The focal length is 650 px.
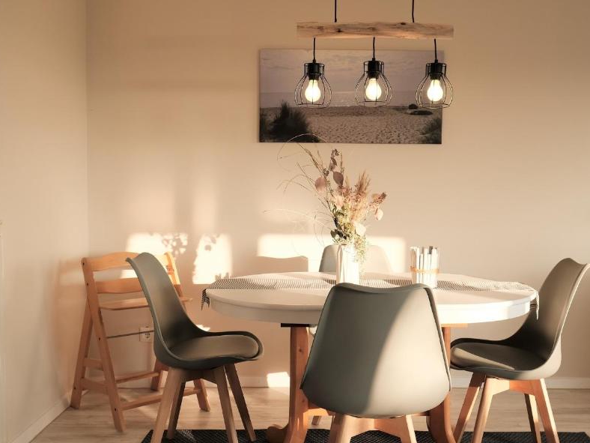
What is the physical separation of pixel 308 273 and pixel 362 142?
3.41ft

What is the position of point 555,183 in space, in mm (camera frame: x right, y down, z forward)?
(1586, -233, 3938)

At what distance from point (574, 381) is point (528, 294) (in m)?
1.72

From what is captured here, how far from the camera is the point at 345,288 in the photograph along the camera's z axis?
205cm

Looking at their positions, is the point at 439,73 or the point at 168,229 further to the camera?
the point at 168,229

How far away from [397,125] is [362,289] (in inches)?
82.8

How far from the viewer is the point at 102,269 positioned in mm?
3536

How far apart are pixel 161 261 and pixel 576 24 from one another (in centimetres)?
284

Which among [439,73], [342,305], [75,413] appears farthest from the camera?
[75,413]

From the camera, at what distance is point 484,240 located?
396 centimetres

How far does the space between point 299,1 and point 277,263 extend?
5.19ft

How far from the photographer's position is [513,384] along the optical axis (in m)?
2.66

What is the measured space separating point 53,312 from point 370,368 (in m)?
2.09

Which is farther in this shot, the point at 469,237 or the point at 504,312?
the point at 469,237

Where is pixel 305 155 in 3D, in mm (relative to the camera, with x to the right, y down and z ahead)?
(62, -399, 3972)

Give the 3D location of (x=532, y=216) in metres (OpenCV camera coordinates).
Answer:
(1.45, -0.03, 3.95)

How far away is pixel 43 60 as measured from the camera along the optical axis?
336 cm

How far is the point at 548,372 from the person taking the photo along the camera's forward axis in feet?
8.52

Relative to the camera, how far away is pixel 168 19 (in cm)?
396

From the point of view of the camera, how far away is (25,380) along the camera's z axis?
3.15 metres

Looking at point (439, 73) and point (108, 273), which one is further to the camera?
point (108, 273)

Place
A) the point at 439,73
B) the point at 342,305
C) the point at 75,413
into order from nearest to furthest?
1. the point at 342,305
2. the point at 439,73
3. the point at 75,413

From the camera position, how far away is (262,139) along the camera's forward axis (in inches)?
156
